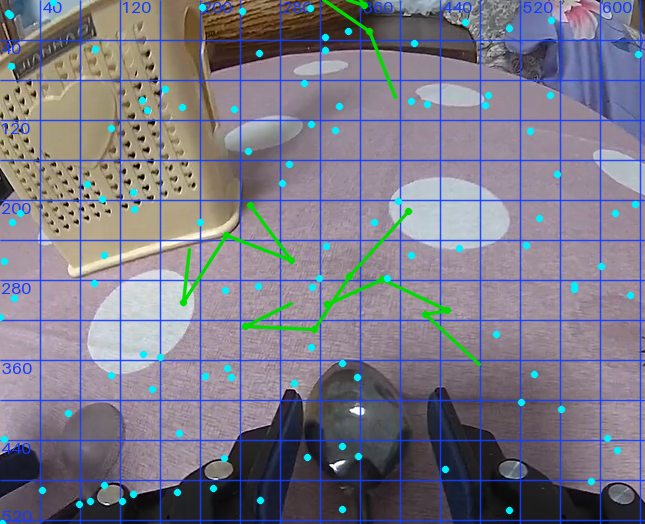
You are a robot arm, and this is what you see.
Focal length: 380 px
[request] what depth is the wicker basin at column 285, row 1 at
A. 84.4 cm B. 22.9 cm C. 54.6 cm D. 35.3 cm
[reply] C
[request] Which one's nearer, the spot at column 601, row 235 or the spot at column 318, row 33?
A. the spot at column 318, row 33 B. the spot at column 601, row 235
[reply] B
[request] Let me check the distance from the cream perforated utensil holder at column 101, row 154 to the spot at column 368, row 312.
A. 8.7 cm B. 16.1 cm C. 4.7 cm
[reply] B
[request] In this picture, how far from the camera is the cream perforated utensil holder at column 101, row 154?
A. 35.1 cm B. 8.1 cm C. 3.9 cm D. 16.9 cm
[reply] D
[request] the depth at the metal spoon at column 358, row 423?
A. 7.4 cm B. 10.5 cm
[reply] B
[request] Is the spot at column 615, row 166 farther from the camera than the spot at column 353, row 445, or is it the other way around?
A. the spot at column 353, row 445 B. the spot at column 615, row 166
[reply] B
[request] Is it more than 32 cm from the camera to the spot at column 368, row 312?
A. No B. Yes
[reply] A
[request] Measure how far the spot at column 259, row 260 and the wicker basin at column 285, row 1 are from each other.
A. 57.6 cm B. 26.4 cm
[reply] A
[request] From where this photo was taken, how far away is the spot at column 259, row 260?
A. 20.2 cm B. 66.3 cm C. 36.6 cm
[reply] A
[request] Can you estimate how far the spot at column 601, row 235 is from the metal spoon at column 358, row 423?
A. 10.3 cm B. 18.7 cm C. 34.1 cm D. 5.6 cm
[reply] B
